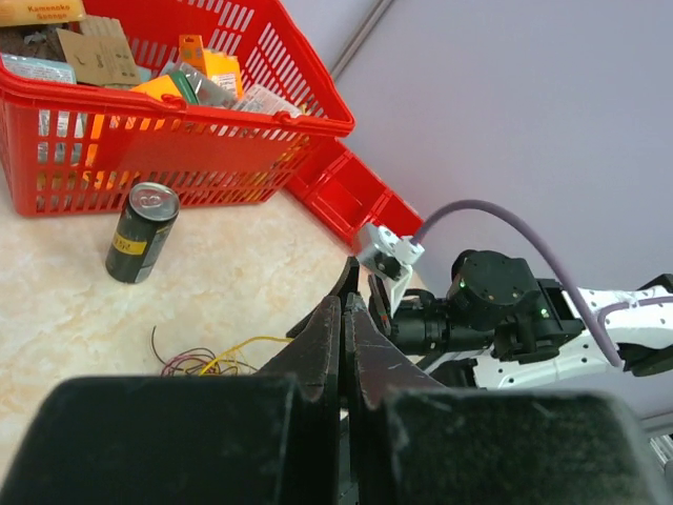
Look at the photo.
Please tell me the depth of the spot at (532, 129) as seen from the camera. 79.0 centimeters
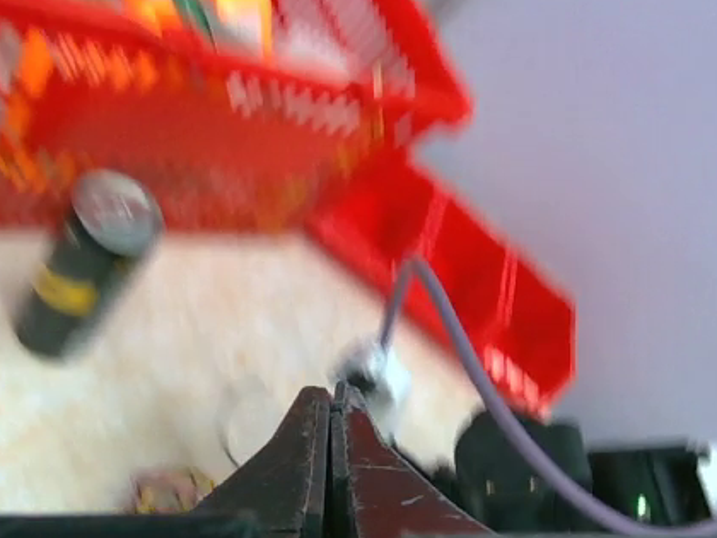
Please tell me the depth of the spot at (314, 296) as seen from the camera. 69.8 centimeters
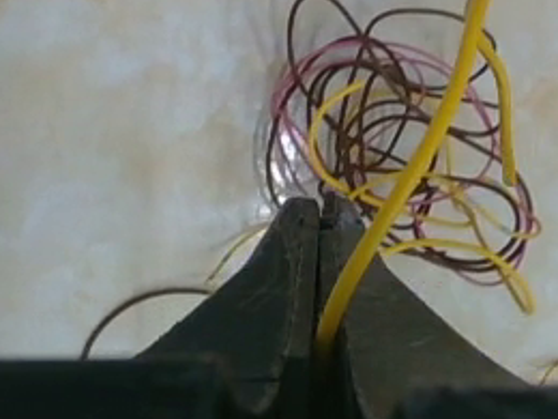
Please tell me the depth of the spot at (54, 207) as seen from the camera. 27.4 centimeters
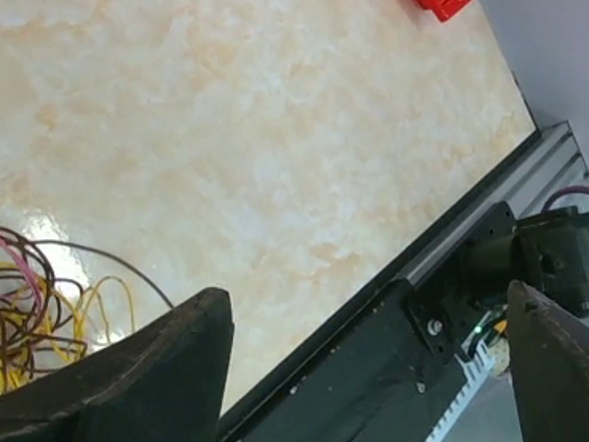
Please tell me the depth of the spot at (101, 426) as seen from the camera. 8.2 centimeters
